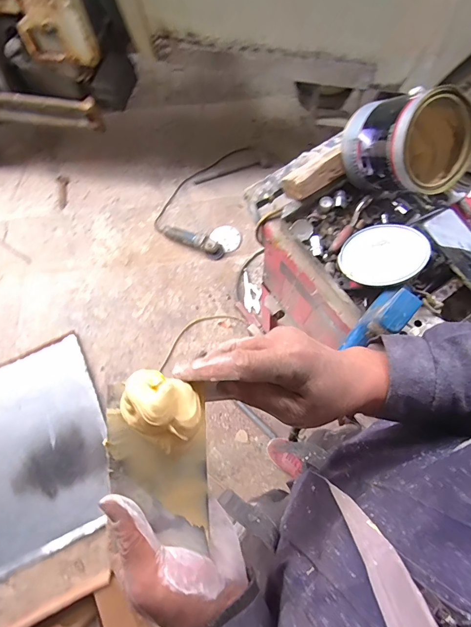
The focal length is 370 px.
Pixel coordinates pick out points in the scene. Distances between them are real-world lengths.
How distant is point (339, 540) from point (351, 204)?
63.8cm

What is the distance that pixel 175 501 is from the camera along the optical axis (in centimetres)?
28.7

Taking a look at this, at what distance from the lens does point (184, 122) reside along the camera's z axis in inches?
77.45

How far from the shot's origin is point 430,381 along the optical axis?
33.7 centimetres

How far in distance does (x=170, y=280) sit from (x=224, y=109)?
42.31 inches

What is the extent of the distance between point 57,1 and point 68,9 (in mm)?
34

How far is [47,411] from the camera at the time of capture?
4.943 feet

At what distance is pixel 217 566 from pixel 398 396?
210 mm

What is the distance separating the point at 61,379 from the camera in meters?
1.529

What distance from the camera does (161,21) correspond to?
4.130ft

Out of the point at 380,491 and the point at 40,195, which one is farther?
the point at 40,195

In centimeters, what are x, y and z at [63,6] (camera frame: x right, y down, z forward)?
(-54.8, -98.1, 119.2)

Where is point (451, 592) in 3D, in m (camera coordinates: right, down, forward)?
(0.119, 0.154, 0.197)

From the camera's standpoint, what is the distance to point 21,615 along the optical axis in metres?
1.297

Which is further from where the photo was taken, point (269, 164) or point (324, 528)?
point (269, 164)

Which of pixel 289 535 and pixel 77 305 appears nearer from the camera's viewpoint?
pixel 289 535

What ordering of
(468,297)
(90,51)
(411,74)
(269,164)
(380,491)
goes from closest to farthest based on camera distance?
(380,491), (468,297), (411,74), (90,51), (269,164)

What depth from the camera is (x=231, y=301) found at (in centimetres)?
160.8

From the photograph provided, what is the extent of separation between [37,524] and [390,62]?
205.7 cm

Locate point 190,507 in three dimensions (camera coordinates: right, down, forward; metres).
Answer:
(-0.035, 0.152, 0.288)

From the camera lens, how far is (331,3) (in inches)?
46.26

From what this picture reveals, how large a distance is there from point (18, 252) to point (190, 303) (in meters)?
0.870

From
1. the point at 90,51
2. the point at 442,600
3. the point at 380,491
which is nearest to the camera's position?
the point at 442,600
